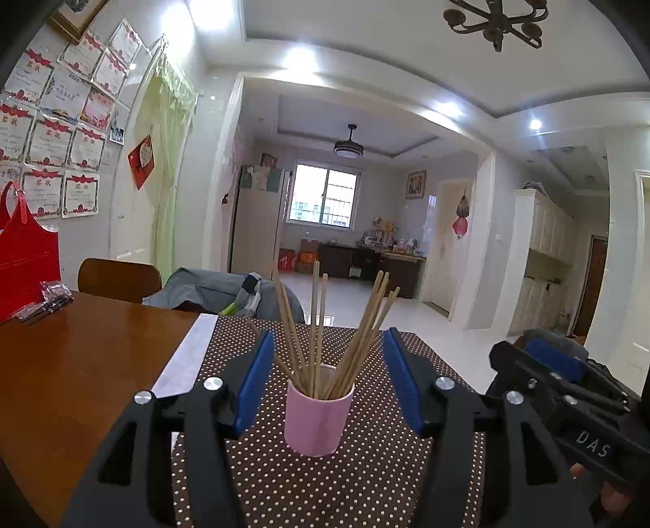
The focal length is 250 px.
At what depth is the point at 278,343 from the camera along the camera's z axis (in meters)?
0.545

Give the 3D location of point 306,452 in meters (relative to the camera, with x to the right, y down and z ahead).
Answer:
(-0.027, 0.236, 0.262)

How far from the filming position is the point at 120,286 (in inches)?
26.51

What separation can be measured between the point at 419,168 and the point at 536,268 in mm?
2648

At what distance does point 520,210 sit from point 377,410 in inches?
129.93

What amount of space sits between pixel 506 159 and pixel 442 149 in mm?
1054

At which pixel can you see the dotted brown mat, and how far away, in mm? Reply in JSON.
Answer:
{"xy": [365, 479], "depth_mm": 231}

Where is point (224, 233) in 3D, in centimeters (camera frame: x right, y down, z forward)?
(-129.5, -47.8, 293.7)

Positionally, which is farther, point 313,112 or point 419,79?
point 313,112

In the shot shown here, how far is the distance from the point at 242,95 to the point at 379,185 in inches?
132.48

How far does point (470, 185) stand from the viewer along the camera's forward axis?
2.896m

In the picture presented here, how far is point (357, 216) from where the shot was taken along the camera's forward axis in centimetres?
479.1

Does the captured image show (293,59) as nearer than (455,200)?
Yes

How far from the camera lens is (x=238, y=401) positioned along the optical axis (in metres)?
0.070

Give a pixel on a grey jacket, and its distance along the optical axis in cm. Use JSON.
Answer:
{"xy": [211, 290], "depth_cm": 72.8}

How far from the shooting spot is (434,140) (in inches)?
117.92

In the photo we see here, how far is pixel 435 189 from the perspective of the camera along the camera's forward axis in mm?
3583

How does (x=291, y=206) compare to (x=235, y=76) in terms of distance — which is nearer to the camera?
(x=235, y=76)

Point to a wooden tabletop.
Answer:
[81, 366]

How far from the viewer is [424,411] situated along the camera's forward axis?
0.066 meters
